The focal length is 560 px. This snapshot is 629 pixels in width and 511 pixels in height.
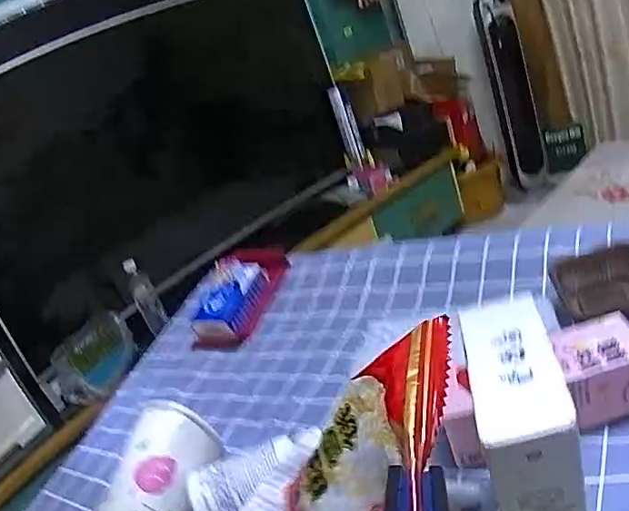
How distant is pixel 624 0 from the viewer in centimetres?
221.6

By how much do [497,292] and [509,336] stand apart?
0.823 feet

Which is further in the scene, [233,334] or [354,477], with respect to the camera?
[233,334]

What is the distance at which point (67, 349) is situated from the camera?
57.59 inches

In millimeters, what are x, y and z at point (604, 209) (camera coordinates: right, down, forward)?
(965, -184, 1714)

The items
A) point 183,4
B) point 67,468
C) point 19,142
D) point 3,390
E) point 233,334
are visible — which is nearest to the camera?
point 67,468

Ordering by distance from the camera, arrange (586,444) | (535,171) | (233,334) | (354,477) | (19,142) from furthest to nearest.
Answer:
(535,171) → (19,142) → (233,334) → (586,444) → (354,477)

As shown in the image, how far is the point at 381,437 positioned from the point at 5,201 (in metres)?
1.547

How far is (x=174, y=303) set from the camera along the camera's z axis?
171.2 cm

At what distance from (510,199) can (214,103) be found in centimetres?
137.5

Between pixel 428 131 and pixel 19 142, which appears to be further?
pixel 428 131

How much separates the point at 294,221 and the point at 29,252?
2.984 feet

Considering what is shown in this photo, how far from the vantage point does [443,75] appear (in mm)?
2290

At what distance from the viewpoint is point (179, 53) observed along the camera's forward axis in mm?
1740

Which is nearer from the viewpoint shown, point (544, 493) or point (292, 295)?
point (544, 493)

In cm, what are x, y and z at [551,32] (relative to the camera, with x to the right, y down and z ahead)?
(115.7, -120.7, 256.1)

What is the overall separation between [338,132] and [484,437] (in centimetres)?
208.2

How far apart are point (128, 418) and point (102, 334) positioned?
42.69 inches

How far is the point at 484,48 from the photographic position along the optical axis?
2.290 meters

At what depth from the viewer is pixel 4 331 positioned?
53.65 inches

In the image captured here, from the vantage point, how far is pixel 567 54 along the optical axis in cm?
255.1

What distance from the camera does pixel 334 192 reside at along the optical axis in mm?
2099

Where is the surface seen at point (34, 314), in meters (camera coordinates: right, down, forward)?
(-0.804, 0.135, 1.448)
